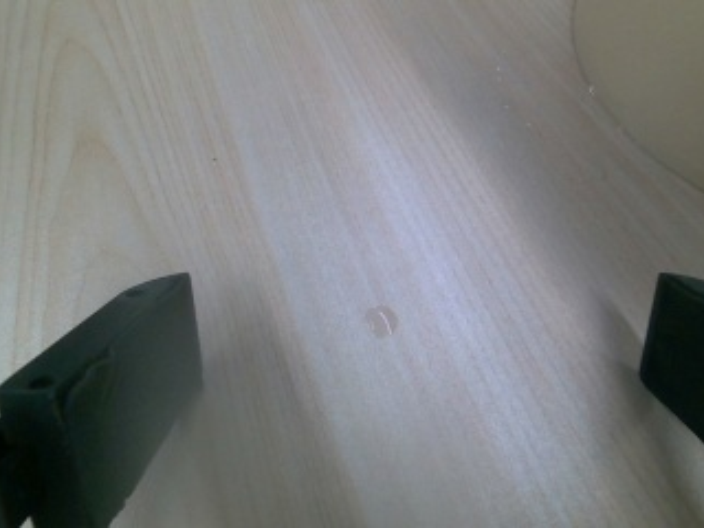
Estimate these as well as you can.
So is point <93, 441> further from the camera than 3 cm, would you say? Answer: Yes
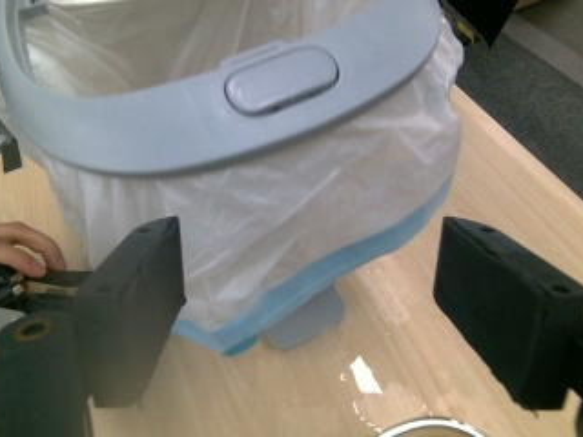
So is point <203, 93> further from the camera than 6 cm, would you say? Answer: Yes
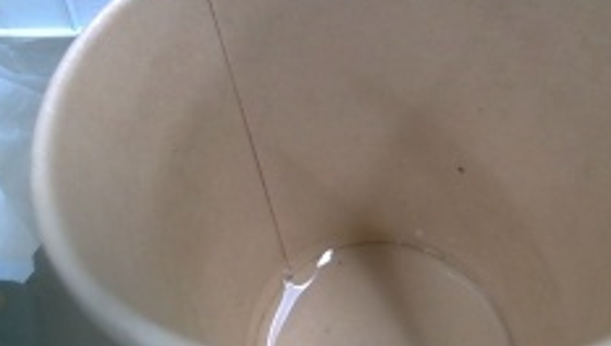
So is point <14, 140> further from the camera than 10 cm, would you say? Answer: Yes
